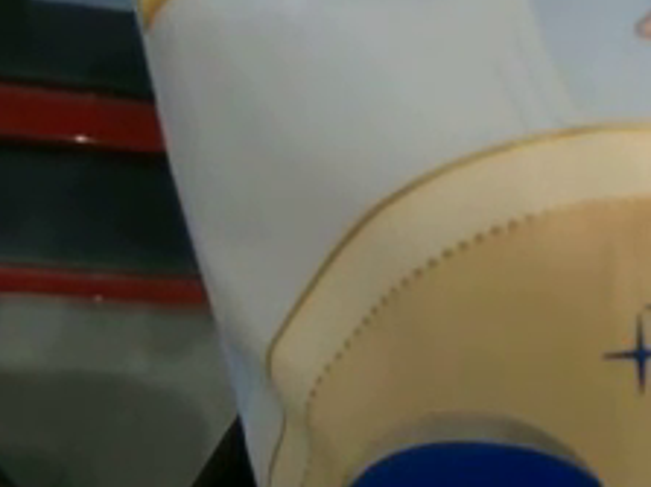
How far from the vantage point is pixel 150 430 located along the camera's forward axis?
3.646ft

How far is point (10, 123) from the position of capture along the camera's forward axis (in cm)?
70.1

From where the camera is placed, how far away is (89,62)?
703 mm

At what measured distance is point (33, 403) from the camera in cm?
110.0

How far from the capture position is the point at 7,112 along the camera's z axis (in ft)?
2.337

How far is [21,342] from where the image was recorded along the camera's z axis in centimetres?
110.5

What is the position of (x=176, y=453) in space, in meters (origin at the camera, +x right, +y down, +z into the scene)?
(-0.161, 0.234, 1.111)

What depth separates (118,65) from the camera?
2.313ft

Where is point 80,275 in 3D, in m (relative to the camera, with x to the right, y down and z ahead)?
(-0.245, 0.035, 1.066)

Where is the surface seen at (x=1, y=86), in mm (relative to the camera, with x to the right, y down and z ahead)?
(-206, -102, 698)

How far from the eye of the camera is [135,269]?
3.514 feet

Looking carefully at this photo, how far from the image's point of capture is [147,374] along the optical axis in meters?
1.116
